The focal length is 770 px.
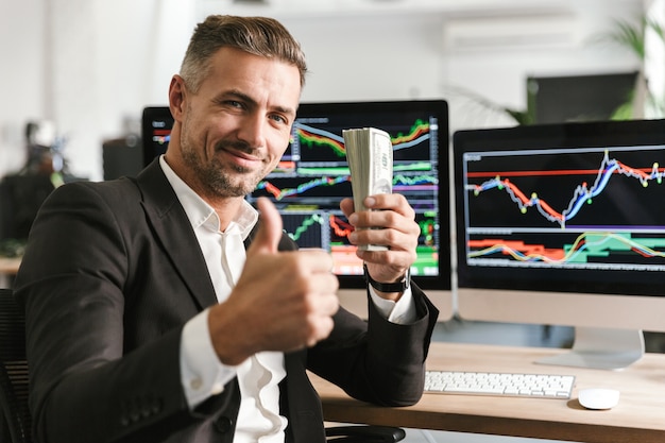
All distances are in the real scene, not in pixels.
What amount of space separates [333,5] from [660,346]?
600cm

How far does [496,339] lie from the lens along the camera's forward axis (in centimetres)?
491

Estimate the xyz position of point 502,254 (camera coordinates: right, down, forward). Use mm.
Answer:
(384, 74, 1724)

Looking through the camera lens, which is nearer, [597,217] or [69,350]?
[69,350]

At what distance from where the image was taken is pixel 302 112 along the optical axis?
71.9 inches

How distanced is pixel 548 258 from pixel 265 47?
0.80m

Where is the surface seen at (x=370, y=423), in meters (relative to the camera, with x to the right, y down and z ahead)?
(0.07, 0.38, 1.43)

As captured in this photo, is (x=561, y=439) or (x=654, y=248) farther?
(x=654, y=248)

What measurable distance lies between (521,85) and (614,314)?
6.63 metres

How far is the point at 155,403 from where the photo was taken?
2.77 ft

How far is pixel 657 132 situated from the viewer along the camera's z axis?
1.58 metres

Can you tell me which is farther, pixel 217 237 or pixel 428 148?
pixel 428 148

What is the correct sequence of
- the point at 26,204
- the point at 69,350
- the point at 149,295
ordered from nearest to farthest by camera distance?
the point at 69,350
the point at 149,295
the point at 26,204

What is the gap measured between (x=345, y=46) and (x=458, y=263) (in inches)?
274

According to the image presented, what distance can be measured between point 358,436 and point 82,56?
16.3 feet

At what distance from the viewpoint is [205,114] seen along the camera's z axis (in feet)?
4.32

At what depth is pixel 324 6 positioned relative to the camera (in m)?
7.92

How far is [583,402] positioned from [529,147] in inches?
23.3

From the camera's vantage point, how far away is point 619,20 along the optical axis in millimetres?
7637

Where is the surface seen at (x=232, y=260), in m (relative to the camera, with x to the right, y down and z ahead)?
(-0.18, 0.07, 1.34)

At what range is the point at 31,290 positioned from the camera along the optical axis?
1.05 meters

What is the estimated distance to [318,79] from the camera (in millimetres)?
8508

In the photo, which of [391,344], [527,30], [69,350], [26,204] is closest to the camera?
[69,350]
